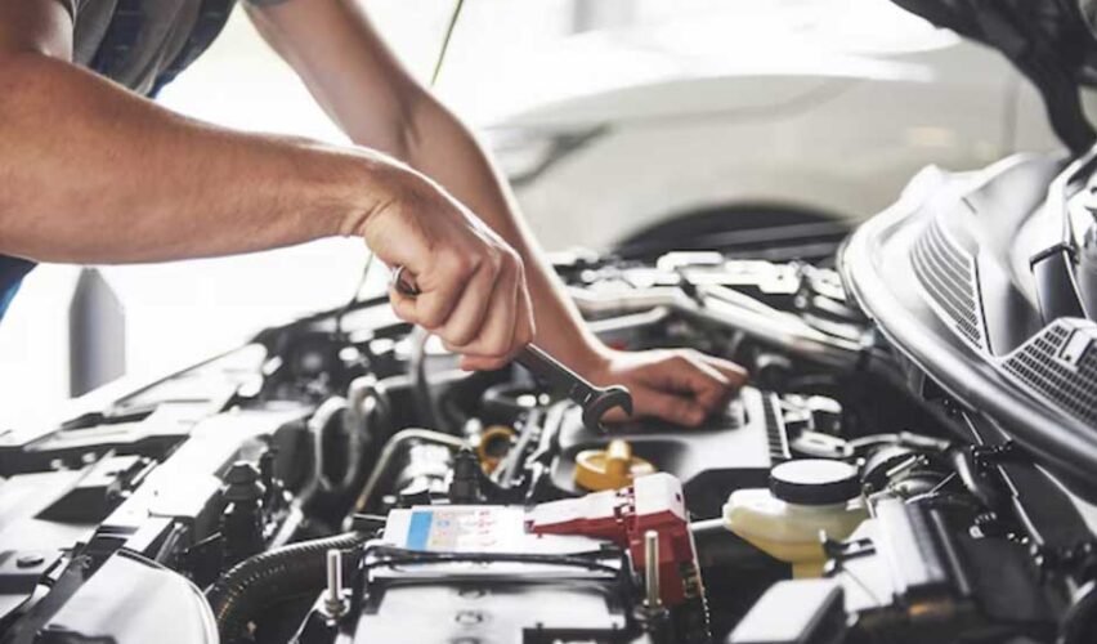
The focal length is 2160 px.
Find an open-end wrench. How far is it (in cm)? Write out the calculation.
Position in the image: (551, 372)
Opposite edges: (394, 274), (628, 414)
Size in pixels = √((628 - 394)² + (414 - 274)²) = 273 px
Actual size ≈ 20.1 cm
Distance = focal length · actual size / size in pixels = 2160 · 20.1 / 273 = 159.0 cm
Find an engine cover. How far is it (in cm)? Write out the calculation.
Position in the image: (694, 450)
Opposite edges: (553, 463), (787, 445)
Size in pixels = √((787 - 553)² + (463 - 445)²) = 235 px
Actual size ≈ 19.1 cm
Distance = focal length · actual size / size in pixels = 2160 · 19.1 / 235 = 175.6 cm
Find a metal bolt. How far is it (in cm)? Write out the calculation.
Position in the image: (652, 569)
Opposite edges: (650, 530), (652, 607)
Size in pixels = √((652 - 650)² + (607 - 530)²) = 77 px
Actual size ≈ 4.8 cm
Distance = focal length · actual size / size in pixels = 2160 · 4.8 / 77 = 134.6 cm
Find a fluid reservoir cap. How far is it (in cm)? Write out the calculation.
Position in the image: (815, 482)
Opposite edges: (770, 481), (860, 483)
Size in pixels = √((860 - 770)² + (483 - 481)²) = 90 px
Actual size ≈ 6.2 cm
Distance = focal length · actual size / size in pixels = 2160 · 6.2 / 90 = 148.8 cm
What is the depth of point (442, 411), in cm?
212.2
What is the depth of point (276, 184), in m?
1.45
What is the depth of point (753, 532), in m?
1.49
